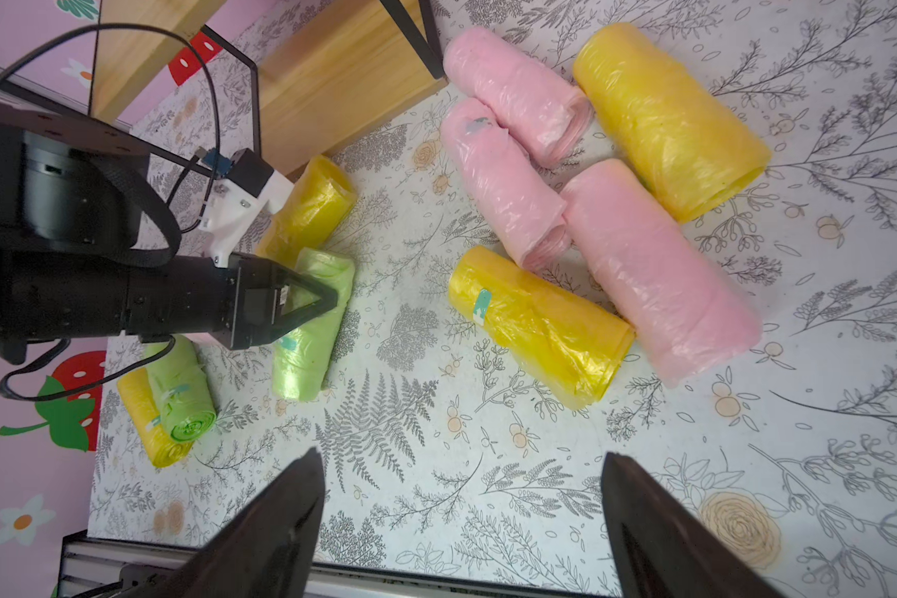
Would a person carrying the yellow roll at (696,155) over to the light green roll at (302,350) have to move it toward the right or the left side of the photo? Left
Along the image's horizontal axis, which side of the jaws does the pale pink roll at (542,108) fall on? Right
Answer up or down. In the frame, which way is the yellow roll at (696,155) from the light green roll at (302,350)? Up
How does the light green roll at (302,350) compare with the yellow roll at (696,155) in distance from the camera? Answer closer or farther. Farther
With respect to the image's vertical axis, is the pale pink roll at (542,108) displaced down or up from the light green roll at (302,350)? Up
